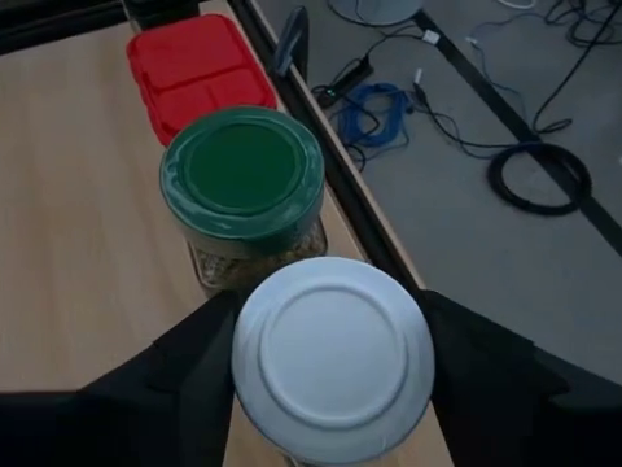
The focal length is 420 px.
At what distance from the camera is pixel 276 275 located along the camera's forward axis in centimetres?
10.0

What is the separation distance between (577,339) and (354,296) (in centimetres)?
129.1

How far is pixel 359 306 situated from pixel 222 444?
0.041 metres

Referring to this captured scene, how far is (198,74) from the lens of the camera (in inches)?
6.47

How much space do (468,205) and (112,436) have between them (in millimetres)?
1379

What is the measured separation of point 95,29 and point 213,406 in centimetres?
57.0

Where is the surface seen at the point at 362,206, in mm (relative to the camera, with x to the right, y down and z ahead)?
(46, -24, 392)

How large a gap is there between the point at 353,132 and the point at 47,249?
1279mm

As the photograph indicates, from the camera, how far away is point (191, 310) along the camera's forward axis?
0.667 ft

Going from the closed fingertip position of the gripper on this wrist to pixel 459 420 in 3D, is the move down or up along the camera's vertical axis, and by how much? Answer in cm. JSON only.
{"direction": "down", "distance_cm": 1.7}

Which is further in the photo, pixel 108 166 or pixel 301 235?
pixel 108 166

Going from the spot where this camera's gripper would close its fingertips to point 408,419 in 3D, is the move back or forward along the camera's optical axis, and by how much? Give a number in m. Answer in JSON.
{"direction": "back", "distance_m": 0.022}

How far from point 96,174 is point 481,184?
1306 millimetres

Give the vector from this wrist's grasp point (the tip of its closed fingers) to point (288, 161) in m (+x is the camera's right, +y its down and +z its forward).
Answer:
(-0.011, -0.038, 0.005)

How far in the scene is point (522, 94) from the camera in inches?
60.94

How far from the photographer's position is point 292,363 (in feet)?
0.296

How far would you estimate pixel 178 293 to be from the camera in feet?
0.680

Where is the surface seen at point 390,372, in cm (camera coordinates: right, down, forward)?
(1.7, 2.9, 9.0)

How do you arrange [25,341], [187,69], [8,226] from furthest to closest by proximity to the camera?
[8,226]
[25,341]
[187,69]

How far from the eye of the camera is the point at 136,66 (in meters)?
0.168

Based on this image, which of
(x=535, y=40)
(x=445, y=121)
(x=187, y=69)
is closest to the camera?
(x=187, y=69)

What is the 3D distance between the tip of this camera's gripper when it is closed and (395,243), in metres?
0.273

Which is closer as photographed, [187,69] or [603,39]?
[187,69]

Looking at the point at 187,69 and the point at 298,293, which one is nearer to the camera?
the point at 298,293

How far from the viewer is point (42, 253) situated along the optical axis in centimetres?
21.5

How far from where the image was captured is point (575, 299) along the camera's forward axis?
120.3cm

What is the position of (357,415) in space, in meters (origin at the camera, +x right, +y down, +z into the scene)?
(0.009, 0.037, 0.086)
